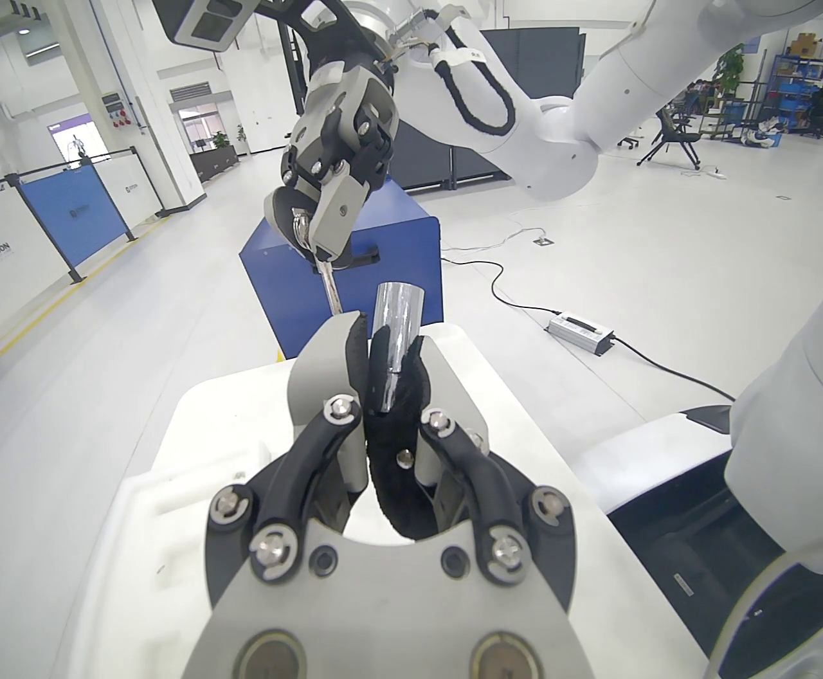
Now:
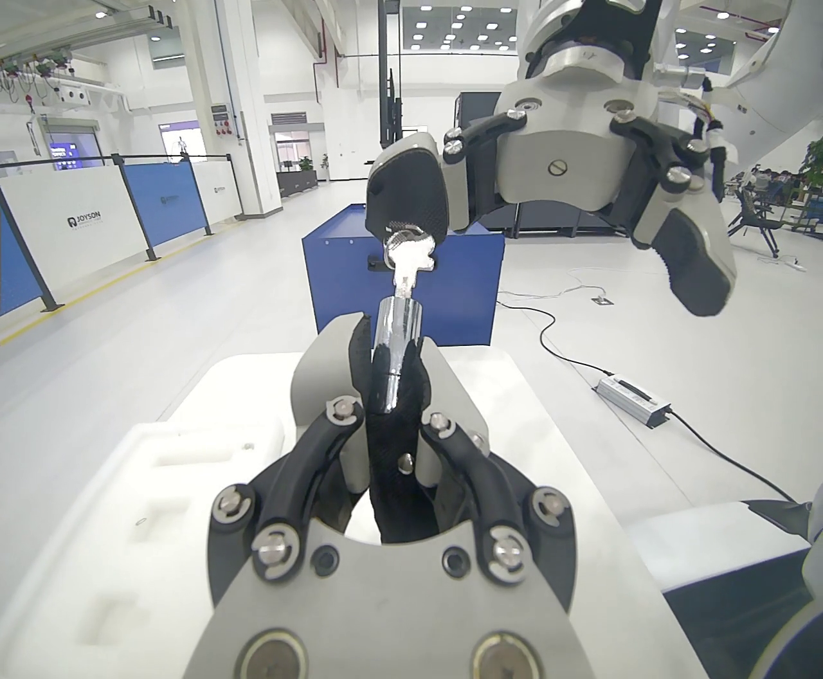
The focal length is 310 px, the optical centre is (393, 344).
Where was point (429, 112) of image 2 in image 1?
hidden
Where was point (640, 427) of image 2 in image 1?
[589, 357]
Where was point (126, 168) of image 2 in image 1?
[25, 188]
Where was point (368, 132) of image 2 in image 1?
[281, 93]
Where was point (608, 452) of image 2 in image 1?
[565, 386]
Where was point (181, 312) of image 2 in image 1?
[126, 334]
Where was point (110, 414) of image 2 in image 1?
[83, 457]
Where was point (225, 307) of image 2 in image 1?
[171, 318]
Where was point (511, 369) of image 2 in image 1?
[465, 342]
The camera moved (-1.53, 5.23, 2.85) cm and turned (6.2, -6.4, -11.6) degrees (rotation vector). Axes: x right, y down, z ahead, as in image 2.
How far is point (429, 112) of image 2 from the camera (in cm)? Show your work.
Match in image 1: hidden, so can't triangulate
Estimated depth ≈ 558.4 cm
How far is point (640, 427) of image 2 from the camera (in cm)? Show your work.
Match in image 1: (589, 357)
Lens distortion: too large to triangulate
Estimated depth ≈ 122.4 cm
